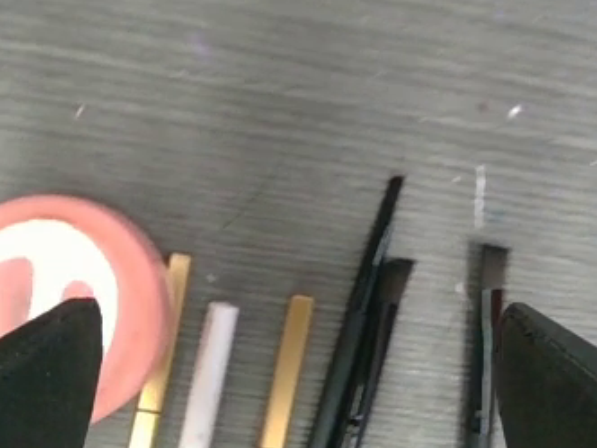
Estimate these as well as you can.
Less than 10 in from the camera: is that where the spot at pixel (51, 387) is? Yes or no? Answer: yes
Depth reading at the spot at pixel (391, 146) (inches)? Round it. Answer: 8 in
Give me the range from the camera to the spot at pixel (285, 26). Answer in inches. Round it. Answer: 8 in
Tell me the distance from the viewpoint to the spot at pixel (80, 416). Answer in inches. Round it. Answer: 5 in
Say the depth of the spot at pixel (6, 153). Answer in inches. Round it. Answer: 8 in
